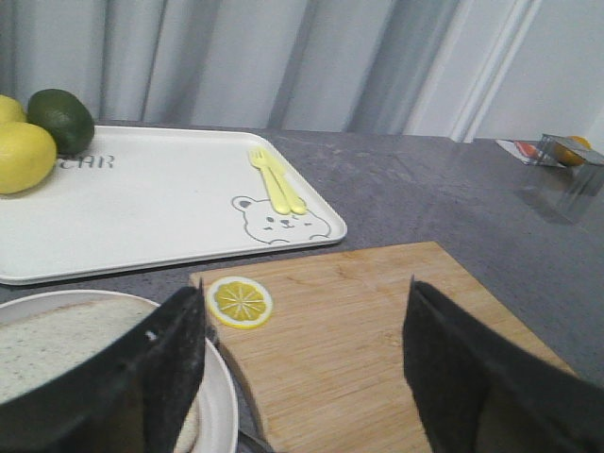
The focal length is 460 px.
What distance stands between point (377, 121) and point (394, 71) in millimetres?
104

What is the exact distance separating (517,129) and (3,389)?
115.4 centimetres

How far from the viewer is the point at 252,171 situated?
2.095ft

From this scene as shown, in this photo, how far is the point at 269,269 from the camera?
1.481 ft

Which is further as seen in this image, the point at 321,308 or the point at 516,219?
the point at 516,219

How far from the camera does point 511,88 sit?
41.02 inches

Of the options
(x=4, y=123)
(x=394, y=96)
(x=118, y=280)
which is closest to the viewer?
(x=118, y=280)

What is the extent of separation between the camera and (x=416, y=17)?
0.862 meters

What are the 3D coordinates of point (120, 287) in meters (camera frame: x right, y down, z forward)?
(-0.157, 0.071, 0.401)

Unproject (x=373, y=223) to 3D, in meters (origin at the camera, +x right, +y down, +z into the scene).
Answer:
(0.096, 0.024, 0.626)

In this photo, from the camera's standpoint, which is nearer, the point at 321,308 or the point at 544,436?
the point at 544,436

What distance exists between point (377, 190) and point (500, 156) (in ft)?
1.519

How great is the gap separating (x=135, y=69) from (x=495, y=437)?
0.653 metres

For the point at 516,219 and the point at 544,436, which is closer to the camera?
the point at 544,436

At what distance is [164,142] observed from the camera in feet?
2.068

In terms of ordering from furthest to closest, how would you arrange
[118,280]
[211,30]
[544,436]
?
[211,30], [118,280], [544,436]

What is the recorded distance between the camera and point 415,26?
87.0 cm

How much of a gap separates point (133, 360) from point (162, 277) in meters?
0.361

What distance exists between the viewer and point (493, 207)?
0.791m

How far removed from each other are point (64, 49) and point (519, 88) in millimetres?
920

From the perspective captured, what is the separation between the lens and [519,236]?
0.724 m

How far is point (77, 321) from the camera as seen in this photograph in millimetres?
335

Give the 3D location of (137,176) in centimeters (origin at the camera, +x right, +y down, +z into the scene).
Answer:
(-19.3, -3.3, 54.2)
